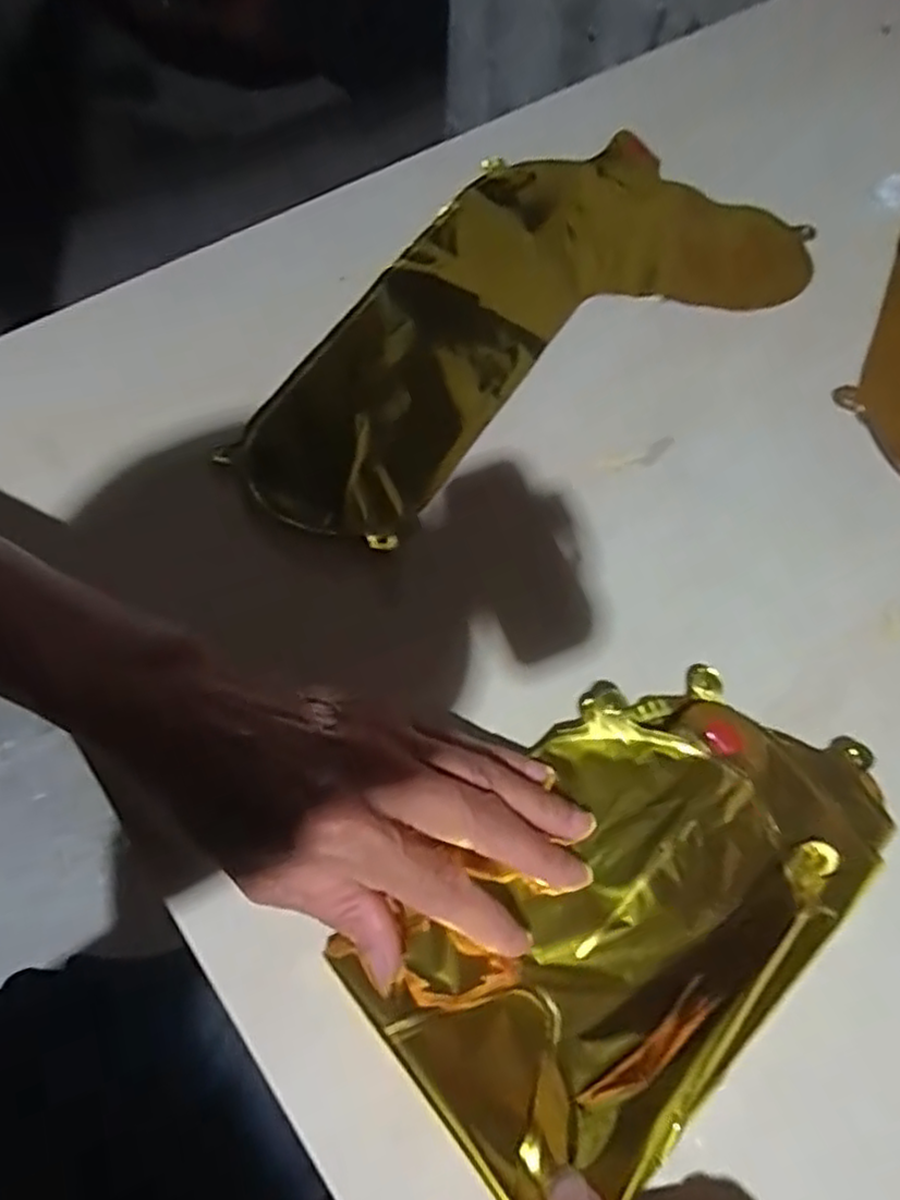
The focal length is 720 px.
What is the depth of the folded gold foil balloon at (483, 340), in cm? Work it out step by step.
Edges: (267, 514), (759, 207)
True span ≈ 37.6 cm
Apparent span = √((759 - 267)² + (514 - 207)²) = 580 px
Depth = focal length · true span / apparent span = 720 · 37.6 / 580 = 46.7 cm
